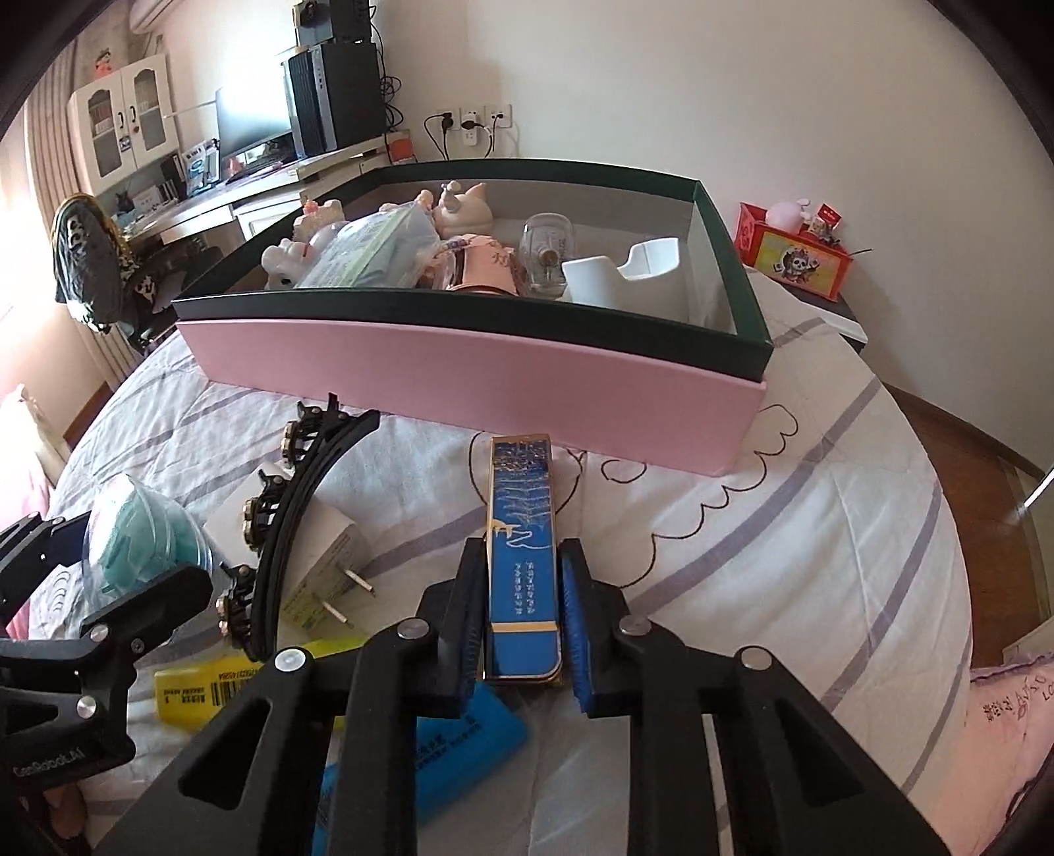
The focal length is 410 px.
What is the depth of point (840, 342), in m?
0.20
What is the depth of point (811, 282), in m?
0.84
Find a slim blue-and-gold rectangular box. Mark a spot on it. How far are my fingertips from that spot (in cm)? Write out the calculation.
Where the fingertips would meet: at (522, 562), depth ≈ 12.9 cm
Slim blue-and-gold rectangular box: at (521, 533), depth ≈ 11.1 cm
Forward = object depth - fingertip depth = 11.1 - 12.9 = -1.8 cm
Right of the fingertips ≈ -0.1 cm
Down from the fingertips ≈ -1.4 cm
Total distance = sqrt(forward^2 + right^2 + down^2) = sqrt((-1.8)^2 + (-0.1)^2 + (-1.4)^2) = 2.3 cm
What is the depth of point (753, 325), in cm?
10.8
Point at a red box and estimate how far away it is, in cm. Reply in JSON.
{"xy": [796, 259], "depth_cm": 82.3}
